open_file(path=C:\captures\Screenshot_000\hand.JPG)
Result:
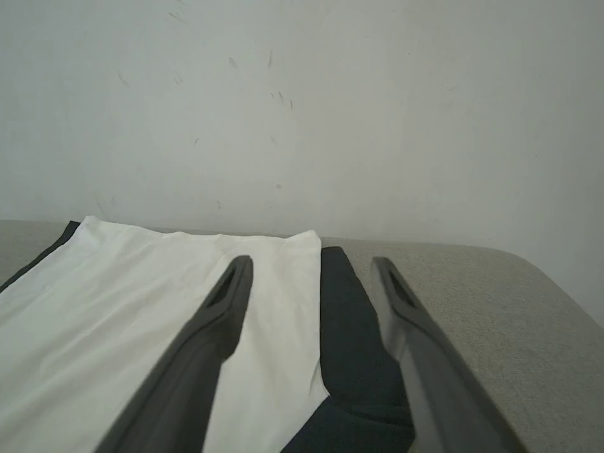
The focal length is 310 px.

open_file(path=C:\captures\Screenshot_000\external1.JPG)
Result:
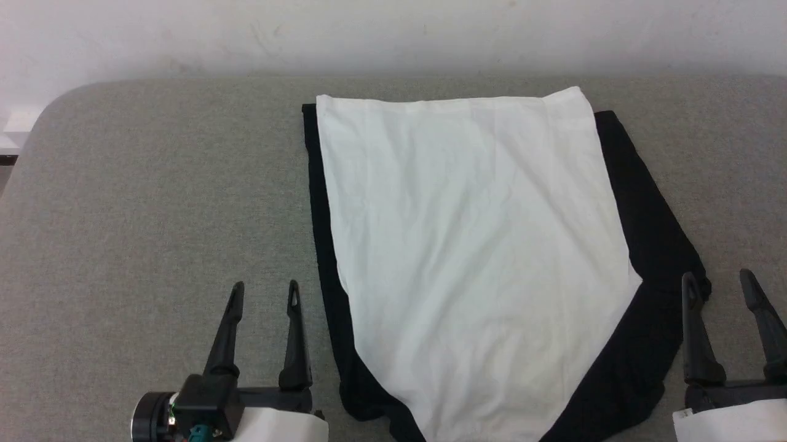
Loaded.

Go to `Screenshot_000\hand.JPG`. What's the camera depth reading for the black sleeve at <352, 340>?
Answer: 28.8 cm.
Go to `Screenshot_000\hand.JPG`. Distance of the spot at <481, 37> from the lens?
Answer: 46.6 cm.
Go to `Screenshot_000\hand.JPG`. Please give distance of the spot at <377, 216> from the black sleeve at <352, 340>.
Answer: 37.8 cm.
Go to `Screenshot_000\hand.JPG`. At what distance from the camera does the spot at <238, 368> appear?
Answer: 26.0 cm.
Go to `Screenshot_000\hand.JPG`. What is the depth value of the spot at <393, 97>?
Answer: 52.0 cm.
